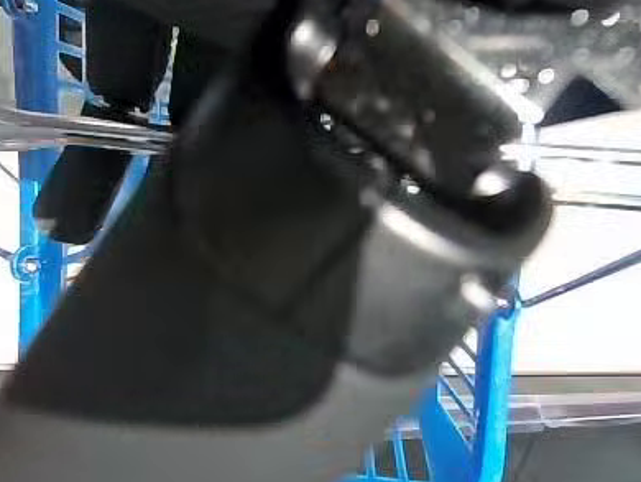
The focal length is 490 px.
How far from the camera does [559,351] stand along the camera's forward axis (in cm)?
96.8

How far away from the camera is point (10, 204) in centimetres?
51.4

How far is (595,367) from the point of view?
1.03m

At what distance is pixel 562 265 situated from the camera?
34.76 inches

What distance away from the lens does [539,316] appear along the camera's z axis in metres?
0.91

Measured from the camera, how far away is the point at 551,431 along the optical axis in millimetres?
781
